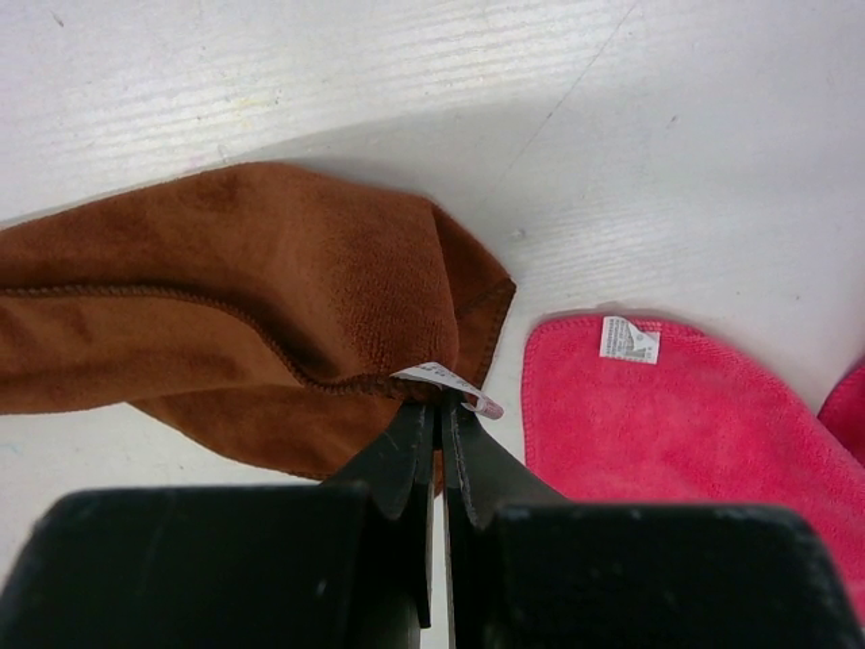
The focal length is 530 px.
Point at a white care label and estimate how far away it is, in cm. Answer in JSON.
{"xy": [623, 341], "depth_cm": 23.7}
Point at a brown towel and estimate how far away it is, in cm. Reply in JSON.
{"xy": [248, 303], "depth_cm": 24.2}
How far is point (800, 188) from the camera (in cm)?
21.6
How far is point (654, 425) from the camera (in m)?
0.261
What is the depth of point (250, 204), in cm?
22.6
